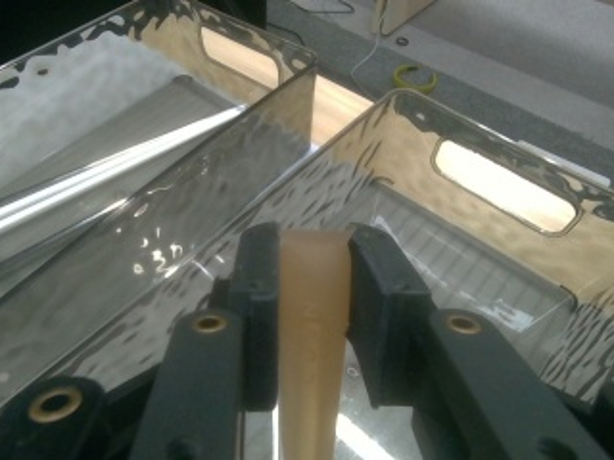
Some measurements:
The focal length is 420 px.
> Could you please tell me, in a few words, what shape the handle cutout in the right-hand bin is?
An elongated rounded oval
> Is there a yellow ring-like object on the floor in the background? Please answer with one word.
Yes
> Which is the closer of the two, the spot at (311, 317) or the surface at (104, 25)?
spot at (311, 317)
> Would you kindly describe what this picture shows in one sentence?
A dark gripper holds a tan, elongated object above two clear plastic bins with handle cutouts, with a grey carpeted floor in the background.
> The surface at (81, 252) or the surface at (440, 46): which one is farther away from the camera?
surface at (440, 46)
